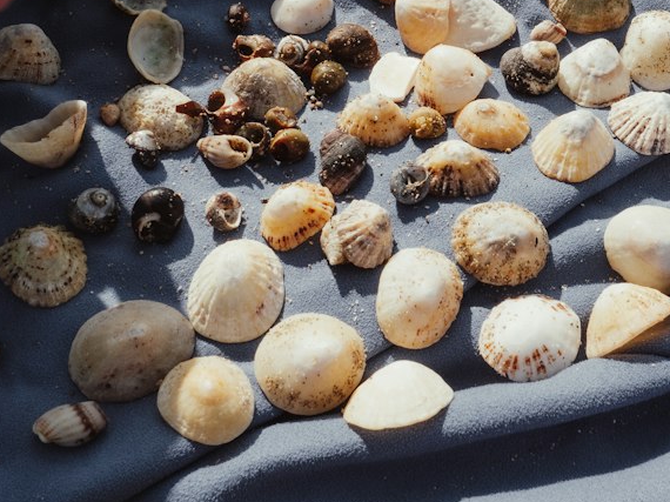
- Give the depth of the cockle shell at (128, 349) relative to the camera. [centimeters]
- ~50.5 centimetres
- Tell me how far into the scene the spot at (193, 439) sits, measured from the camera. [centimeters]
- ~49.3 centimetres
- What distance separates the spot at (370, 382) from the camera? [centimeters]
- ~50.2 centimetres
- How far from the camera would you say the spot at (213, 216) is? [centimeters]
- ~54.3 centimetres
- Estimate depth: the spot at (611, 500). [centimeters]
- ~47.7 centimetres
